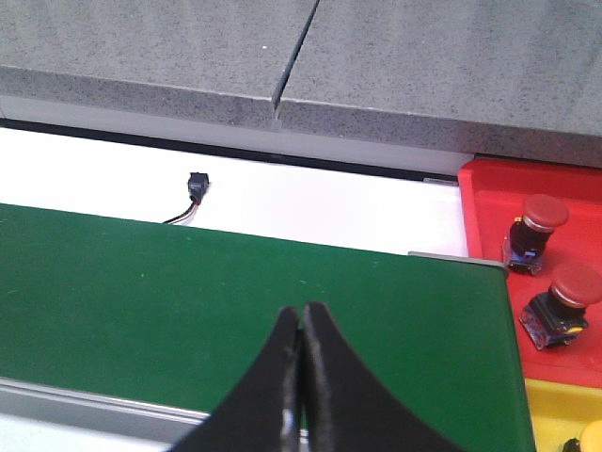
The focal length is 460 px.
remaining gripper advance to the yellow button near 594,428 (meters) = 0.167
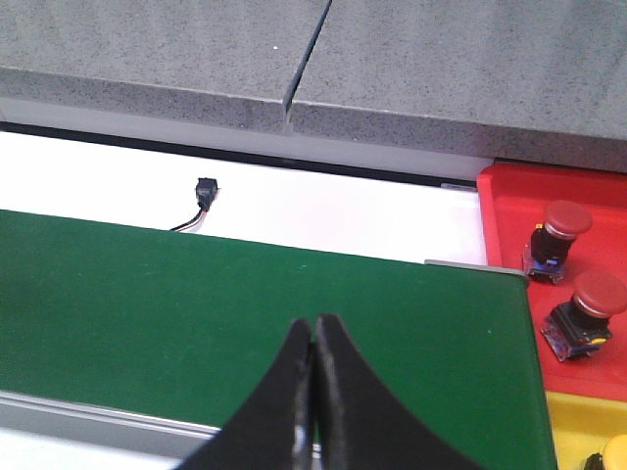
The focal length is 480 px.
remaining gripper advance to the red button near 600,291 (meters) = 0.217
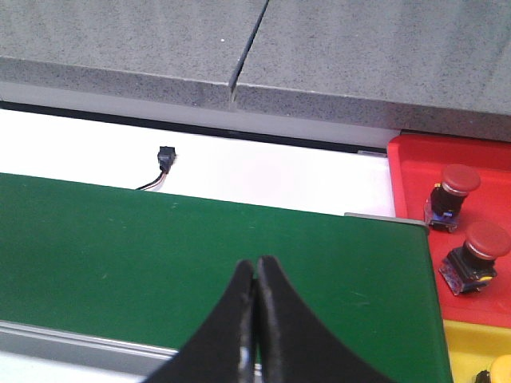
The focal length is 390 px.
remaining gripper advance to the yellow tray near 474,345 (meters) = 0.182
